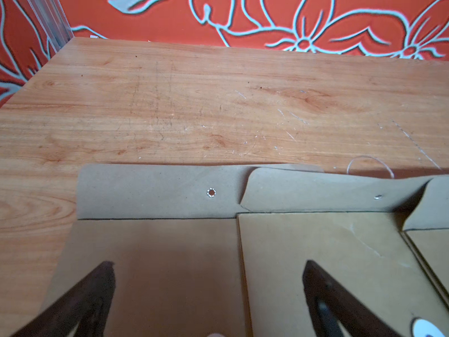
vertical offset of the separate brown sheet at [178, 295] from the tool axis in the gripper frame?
Go 53 millimetres down.
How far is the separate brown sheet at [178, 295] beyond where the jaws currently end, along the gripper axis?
About 19 millimetres, forward only.
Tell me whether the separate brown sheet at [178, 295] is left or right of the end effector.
I'm going with left.
